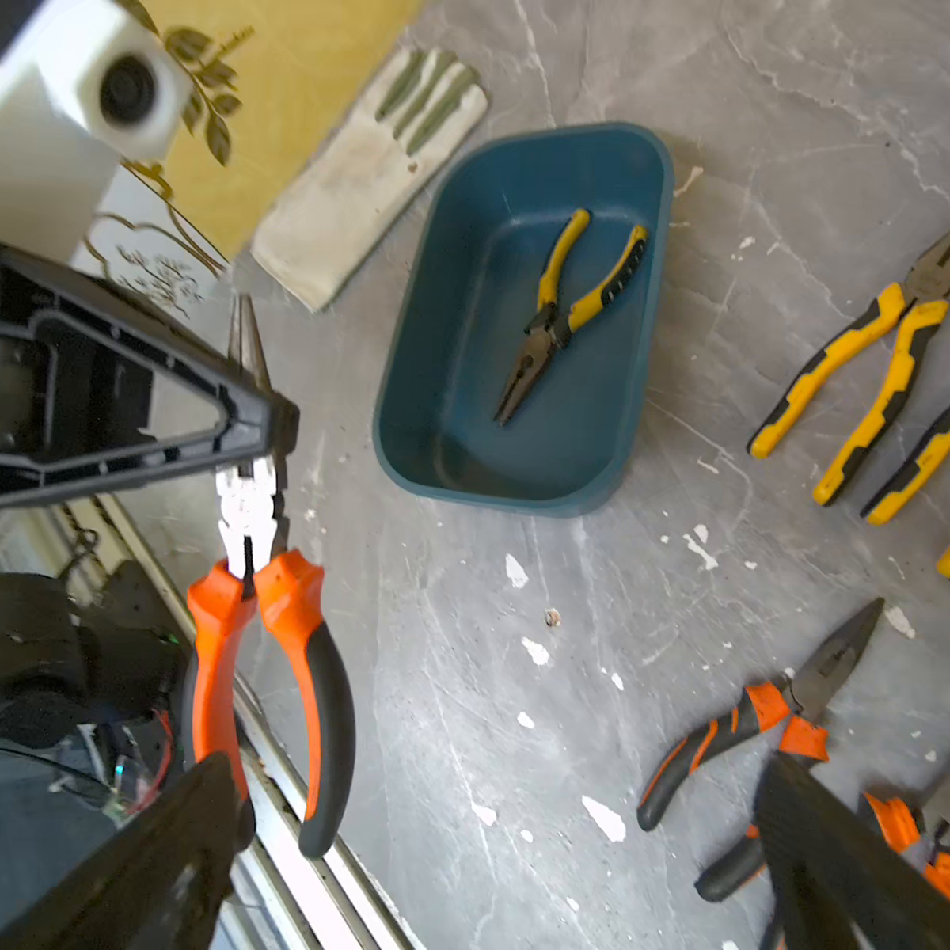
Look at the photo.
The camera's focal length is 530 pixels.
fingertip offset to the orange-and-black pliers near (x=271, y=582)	Left by 58 millimeters; up by 1 millimeter; forward by 53 millimeters
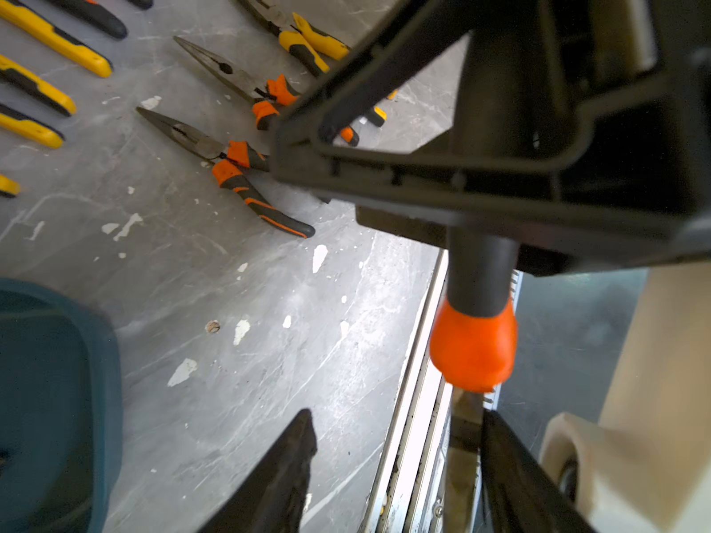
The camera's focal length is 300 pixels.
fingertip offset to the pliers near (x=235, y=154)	Left by 135 millimeters; up by 47 millimeters; forward by 203 millimeters
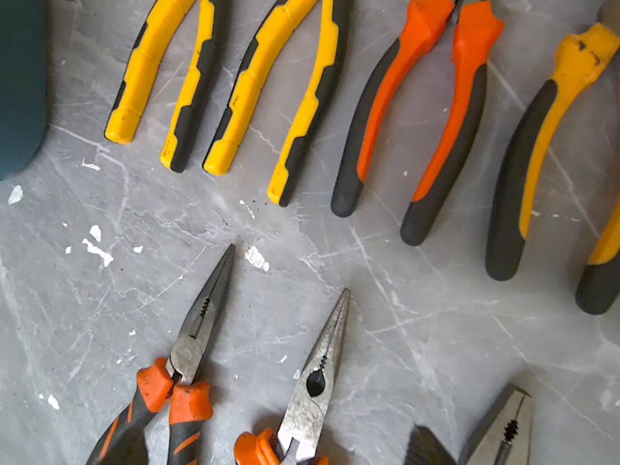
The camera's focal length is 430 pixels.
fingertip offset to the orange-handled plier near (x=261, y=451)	Left by 4 millimeters; down by 95 millimeters; forward by 67 millimeters
